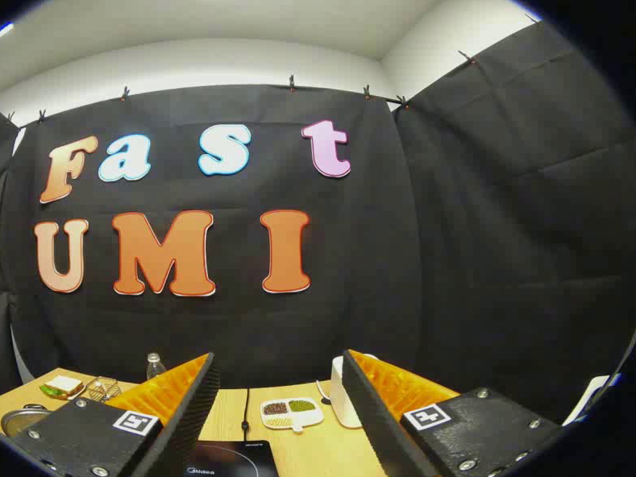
Question: I need to know: is point [280, 312] nearer the camera than point [343, 93] is? Write 1 for yes and 0 for no.
Answer: 1

Question: How far is point [318, 110] from where the picture was taken? Round it.
Answer: Approximately 1.00 meters.

Question: How far is point [147, 174] from me, looking through this camera? Round it.
Answer: It's roughly 0.75 meters from the lens.

Question: Estimate depth: point [163, 300]. Round it.
Answer: Maybe 0.72 meters.

Question: Compare the depth of point [64, 184] and point [407, 159]; which is closer to the camera?
Answer: Point [64, 184], it seems.

